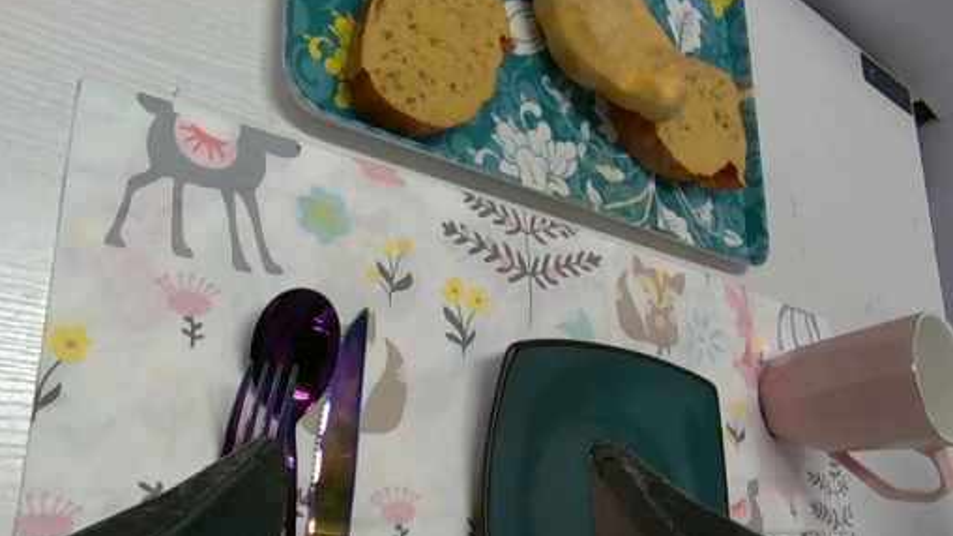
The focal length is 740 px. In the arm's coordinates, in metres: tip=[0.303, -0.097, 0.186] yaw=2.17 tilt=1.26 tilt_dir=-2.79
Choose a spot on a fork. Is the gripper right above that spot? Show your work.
Fork: at (264, 390)
Going straight down, the gripper lands at: (179, 519)
Gap right in the image ≈ 0.025 m
Gap up in the image ≈ 0.053 m
Image right, in the arm's axes = (cos(yaw), sin(yaw)) = (cos(2.17), sin(2.17)) = (-0.564, 0.826)
Image up, in the arm's axes = (-sin(yaw), cos(yaw)) = (-0.826, -0.564)
Move = gap right · image right + gap up · image up = 0.025 · (-0.564, 0.826) + 0.053 · (-0.826, -0.564) = (-0.058, -0.009) m
Target = tip + move = (0.303, -0.097) + (-0.058, -0.009) = (0.245, -0.106) m
Distance to move = √((-0.058)² + (-0.009)²) = 0.059 m
Lined up (within 0.02 m)? 0.059 ≥ 0.02, so no
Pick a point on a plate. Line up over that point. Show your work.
Plate: at (570, 396)
Going straight down, the gripper lands at: (179, 519)
Gap right in the image ≈ 0.185 m
Gap up in the image ≈ 0.074 m
Image right, in the arm's axes = (cos(yaw), sin(yaw)) = (cos(2.17), sin(2.17)) = (-0.564, 0.826)
Image up, in the arm's axes = (-sin(yaw), cos(yaw)) = (-0.826, -0.564)
Move = gap right · image right + gap up · image up = 0.185 · (-0.564, 0.826) + 0.074 · (-0.826, -0.564) = (-0.165, 0.111) m
Target = tip + move = (0.303, -0.097) + (-0.165, 0.111) = (0.138, 0.014) m
Distance to move = √((-0.165)² + 0.111²) = 0.199 m
Lined up already (within 0.02 m)? 0.199 ≥ 0.02, so no
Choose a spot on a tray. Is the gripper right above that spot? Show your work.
Tray: at (543, 137)
Going straight down, the gripper lands at: (179, 519)
Gap right in the image ≈ 0.179 m
Gap up in the image ≈ 0.232 m
Image right, in the arm's axes = (cos(yaw), sin(yaw)) = (cos(2.17), sin(2.17)) = (-0.564, 0.826)
Image up, in the arm's axes = (-sin(yaw), cos(yaw)) = (-0.826, -0.564)
Move = gap right · image right + gap up · image up = 0.179 · (-0.564, 0.826) + 0.232 · (-0.826, -0.564) = (-0.293, 0.017) m
Target = tip + move = (0.303, -0.097) + (-0.293, 0.017) = (0.010, -0.080) m
Distance to move = √((-0.293)² + 0.017²) = 0.293 m
Lined up (within 0.02 m)? 0.293 ≥ 0.02, so no
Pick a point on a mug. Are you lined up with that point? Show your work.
Mug: at (890, 385)
Going straight down, the gripper lands at: (179, 519)
Gap right in the image ≈ 0.373 m
Gap up in the image ≈ 0.094 m
Image right, in the arm's axes = (cos(yaw), sin(yaw)) = (cos(2.17), sin(2.17)) = (-0.564, 0.826)
Image up, in the arm's axes = (-sin(yaw), cos(yaw)) = (-0.826, -0.564)
Move = gap right · image right + gap up · image up = 0.373 · (-0.564, 0.826) + 0.094 · (-0.826, -0.564) = (-0.288, 0.255) m
Target = tip + move = (0.303, -0.097) + (-0.288, 0.255) = (0.015, 0.158) m
Distance to move = √((-0.288)² + 0.255²) = 0.385 m
Lined up (within 0.02 m)? 0.385 ≥ 0.02, so no
